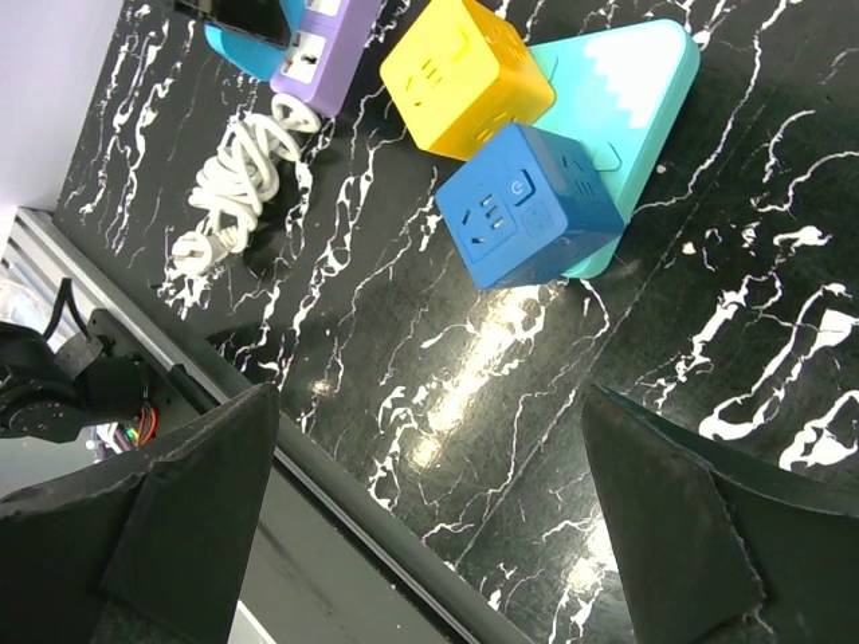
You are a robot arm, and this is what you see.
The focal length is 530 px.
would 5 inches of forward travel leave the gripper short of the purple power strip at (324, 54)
Yes
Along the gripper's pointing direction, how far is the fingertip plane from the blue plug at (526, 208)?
11.0 centimeters
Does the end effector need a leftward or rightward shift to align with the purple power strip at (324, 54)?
Left
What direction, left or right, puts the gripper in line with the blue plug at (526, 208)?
Right
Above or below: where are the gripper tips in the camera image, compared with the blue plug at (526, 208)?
Below
